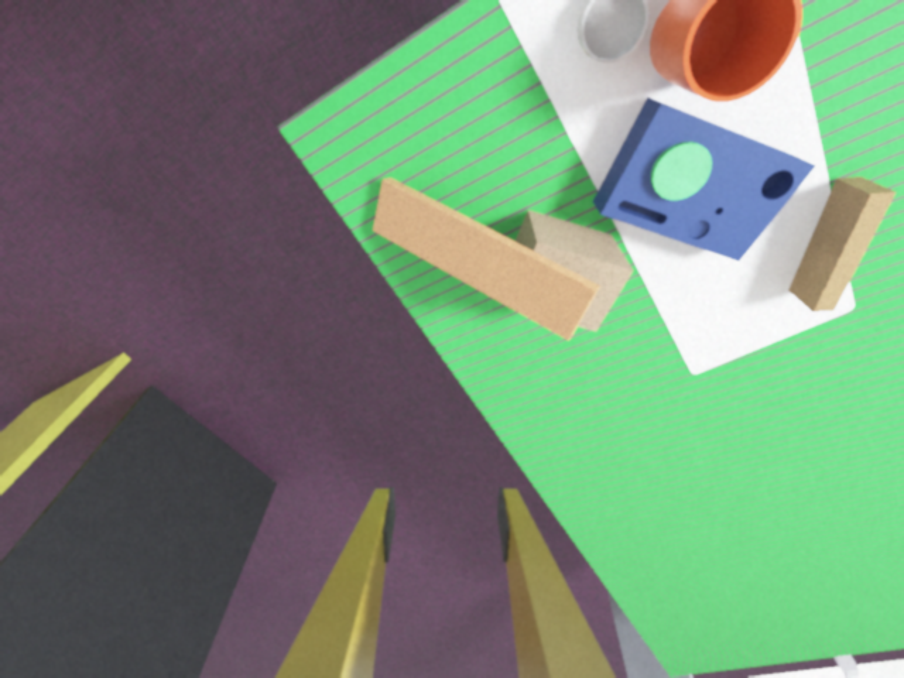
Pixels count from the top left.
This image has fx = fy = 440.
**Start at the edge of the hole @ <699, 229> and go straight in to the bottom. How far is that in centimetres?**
0.5

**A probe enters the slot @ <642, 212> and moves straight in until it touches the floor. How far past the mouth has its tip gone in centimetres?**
1.7

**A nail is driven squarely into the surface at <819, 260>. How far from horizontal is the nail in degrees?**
0

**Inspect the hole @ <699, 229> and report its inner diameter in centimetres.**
2.2

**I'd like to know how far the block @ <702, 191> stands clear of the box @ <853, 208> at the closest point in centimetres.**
6.0

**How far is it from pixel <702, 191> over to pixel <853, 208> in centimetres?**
16.0

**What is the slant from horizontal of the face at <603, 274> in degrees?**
0

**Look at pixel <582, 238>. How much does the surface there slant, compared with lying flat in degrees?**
90

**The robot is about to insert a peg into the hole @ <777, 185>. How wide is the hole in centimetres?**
3.0

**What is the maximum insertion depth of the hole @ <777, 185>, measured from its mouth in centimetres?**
2.4

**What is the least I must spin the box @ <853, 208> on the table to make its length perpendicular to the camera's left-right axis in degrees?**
7

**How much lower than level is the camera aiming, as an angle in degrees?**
53

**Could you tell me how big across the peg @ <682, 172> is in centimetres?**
5.4

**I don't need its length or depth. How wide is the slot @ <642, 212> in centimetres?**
1.1

